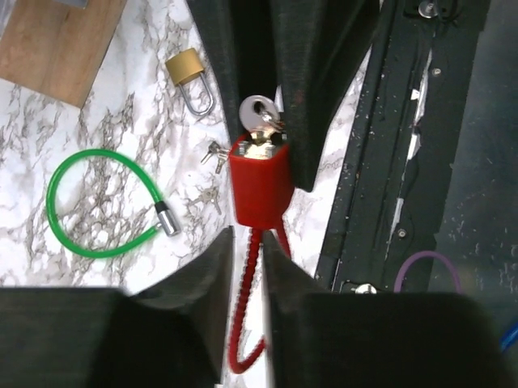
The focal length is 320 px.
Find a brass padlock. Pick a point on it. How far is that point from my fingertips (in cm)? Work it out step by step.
Where the fingertips would meet: at (247, 237), depth: about 14.9 cm
Brass padlock: at (184, 66), depth: about 51.9 cm
Ahead = object depth - fingertip depth = 51.9 - 14.9 = 37.0 cm
Right of the fingertips: about -12.0 cm
Down from the fingertips: about -23.5 cm
Total distance = sqrt(ahead^2 + right^2 + down^2) = sqrt(37.0^2 + (-12.0)^2 + (-23.5)^2) = 45.4 cm
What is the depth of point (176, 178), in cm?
52.3
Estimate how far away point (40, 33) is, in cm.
58.5
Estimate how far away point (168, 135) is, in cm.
53.3
